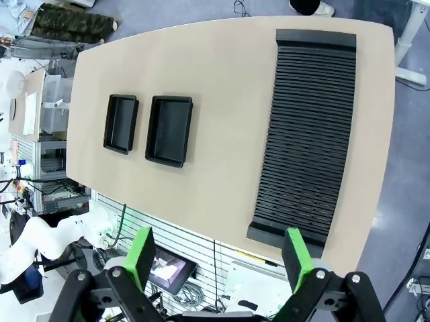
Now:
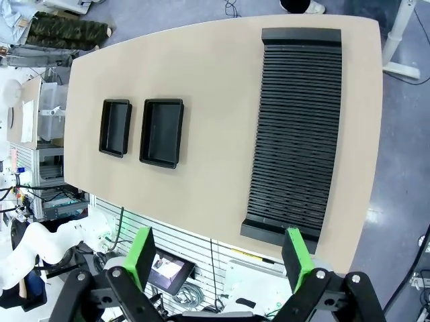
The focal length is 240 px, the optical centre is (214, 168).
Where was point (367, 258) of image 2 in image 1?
[368, 262]
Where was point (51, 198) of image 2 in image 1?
[51, 192]
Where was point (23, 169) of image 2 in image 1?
[24, 161]
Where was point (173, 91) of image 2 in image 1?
[181, 89]
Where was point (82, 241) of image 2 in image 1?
[82, 237]
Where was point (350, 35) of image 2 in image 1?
[364, 40]
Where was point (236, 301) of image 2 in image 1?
[238, 303]
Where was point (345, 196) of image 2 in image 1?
[353, 202]
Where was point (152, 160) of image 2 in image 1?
[158, 158]
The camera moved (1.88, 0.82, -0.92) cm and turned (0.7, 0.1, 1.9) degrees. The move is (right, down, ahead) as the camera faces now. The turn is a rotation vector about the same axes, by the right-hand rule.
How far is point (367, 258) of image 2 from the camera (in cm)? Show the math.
In image 1: (368, 262)
Lens distortion: too large to triangulate
Estimated depth: about 117.5 cm
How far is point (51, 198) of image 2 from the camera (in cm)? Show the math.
In image 1: (51, 192)
Lens distortion: too large to triangulate
Estimated depth: about 189.1 cm
